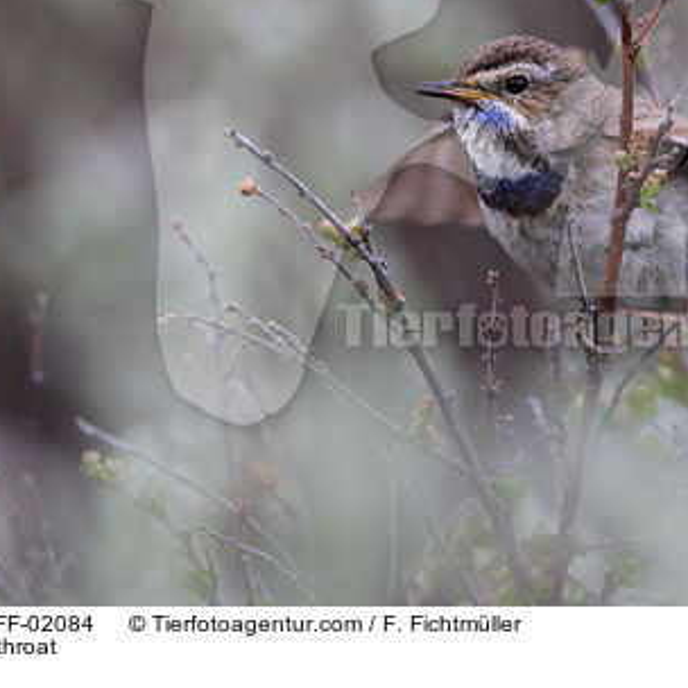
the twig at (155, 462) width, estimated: 0.2 centimeters
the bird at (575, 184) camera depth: 39.9 centimeters
